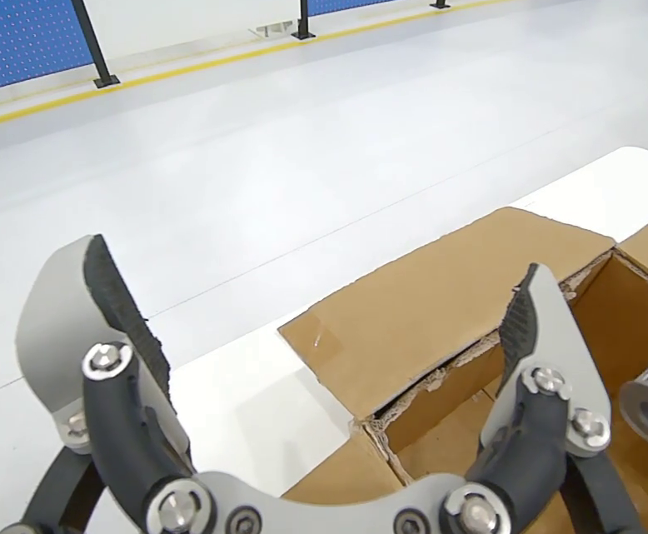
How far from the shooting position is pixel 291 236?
1.53 meters

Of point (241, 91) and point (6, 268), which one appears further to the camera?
point (241, 91)

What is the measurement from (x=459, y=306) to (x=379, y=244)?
1.20m

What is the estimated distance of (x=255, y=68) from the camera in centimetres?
247.4

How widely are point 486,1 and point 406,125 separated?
97.84 inches

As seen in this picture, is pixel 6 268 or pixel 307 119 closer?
pixel 6 268

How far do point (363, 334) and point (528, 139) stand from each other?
2.10 metres

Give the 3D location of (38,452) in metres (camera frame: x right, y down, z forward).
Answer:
(-0.742, 0.484, 1.016)

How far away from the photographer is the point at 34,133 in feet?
6.49

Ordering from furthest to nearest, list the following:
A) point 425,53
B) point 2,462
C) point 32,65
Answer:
point 425,53 > point 32,65 > point 2,462

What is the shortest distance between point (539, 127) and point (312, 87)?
1.29 meters

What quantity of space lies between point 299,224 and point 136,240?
62.5cm

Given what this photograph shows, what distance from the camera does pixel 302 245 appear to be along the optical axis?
1498 mm

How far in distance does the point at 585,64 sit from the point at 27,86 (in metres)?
3.62

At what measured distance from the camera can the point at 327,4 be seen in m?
2.78

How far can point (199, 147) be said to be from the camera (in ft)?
6.22

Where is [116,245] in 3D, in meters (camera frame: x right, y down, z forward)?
(-0.781, -0.081, 1.480)

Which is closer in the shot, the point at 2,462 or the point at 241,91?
the point at 2,462

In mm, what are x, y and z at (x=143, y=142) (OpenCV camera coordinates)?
(-890, -611, 1919)

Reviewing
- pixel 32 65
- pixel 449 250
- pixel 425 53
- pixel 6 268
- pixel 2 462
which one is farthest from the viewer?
pixel 425 53

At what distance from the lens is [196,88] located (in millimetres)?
2302

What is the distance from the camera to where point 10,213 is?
1.59 m

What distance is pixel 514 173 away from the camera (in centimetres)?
181.8
